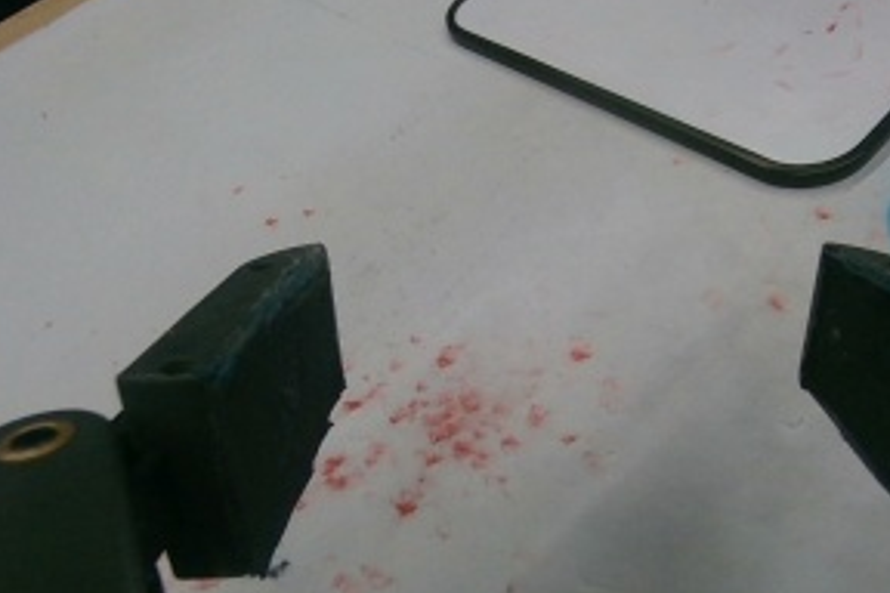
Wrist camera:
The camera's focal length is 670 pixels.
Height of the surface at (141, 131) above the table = 0.0 in.
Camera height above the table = 5.1 in.
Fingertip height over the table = 1.8 in.
